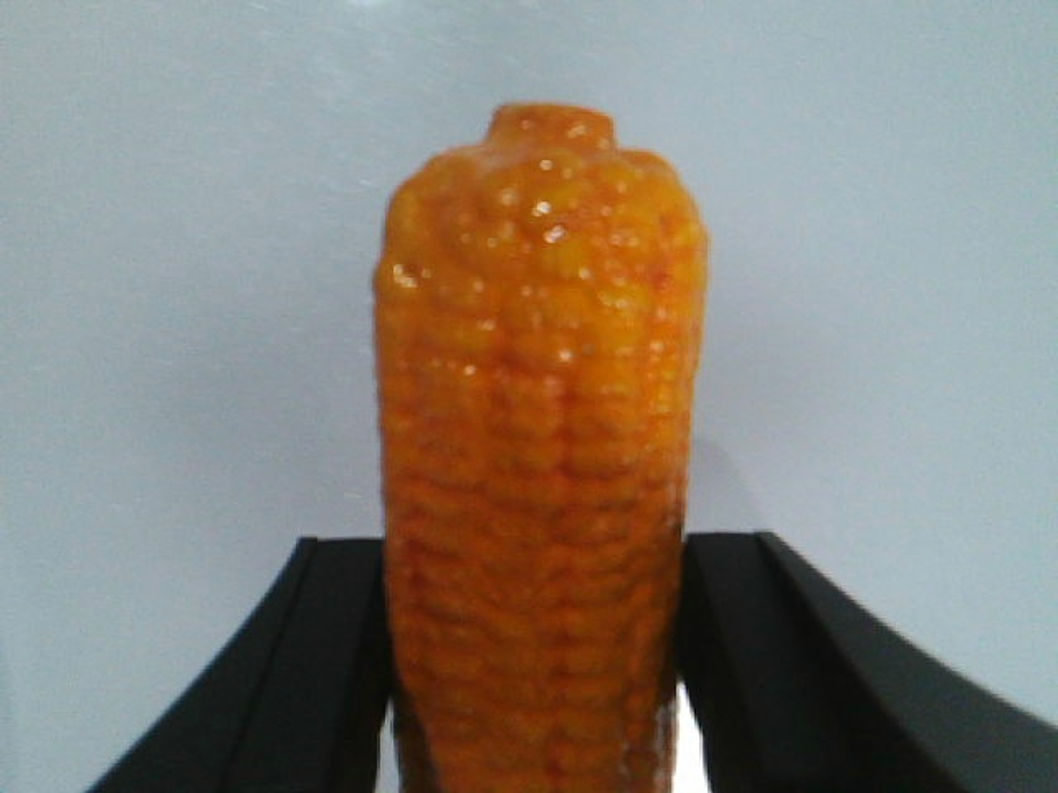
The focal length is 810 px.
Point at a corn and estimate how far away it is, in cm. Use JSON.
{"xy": [541, 271], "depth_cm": 9.0}
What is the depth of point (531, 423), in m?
0.09
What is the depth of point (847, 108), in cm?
19.2
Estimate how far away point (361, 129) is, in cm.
19.8
